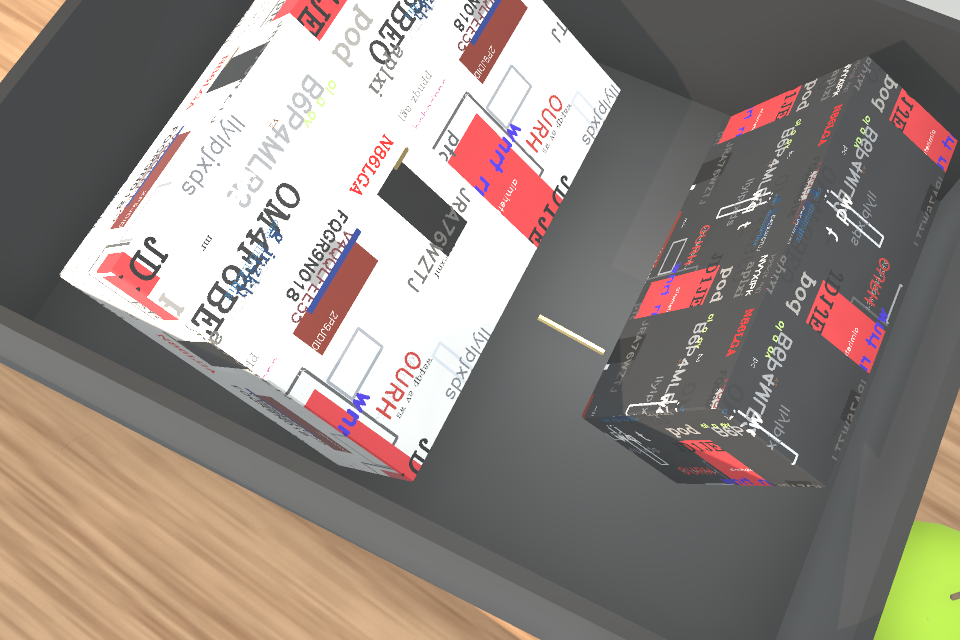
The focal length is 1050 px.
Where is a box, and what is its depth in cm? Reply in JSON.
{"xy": [776, 285], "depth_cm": 41.3}
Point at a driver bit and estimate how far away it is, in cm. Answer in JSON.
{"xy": [571, 334], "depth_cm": 52.1}
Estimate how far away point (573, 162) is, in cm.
50.6
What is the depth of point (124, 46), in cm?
50.1
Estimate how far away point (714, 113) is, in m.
0.573
